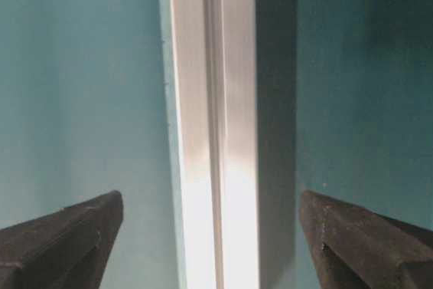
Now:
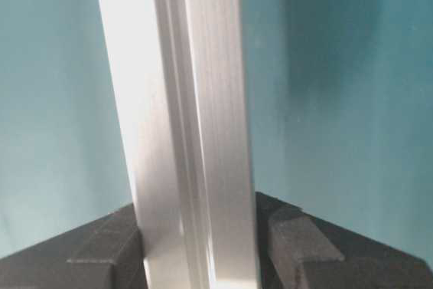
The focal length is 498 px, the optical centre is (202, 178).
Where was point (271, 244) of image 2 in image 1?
on the gripper
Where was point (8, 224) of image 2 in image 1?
out of view
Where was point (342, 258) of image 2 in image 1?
on the gripper
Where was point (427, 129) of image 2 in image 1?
out of view
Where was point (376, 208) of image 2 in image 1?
out of view
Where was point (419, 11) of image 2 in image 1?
out of view
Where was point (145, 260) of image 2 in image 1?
moved
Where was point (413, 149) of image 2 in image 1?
out of view
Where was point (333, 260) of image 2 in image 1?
on the gripper
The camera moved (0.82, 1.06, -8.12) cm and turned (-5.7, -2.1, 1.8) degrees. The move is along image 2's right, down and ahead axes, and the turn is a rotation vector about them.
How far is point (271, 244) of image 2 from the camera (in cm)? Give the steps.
In image 1: it moves with the camera, so can't triangulate
Depth ≈ 12.5 cm
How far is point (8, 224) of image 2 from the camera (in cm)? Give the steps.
In image 1: out of view, so can't triangulate
Depth ≈ 35.4 cm
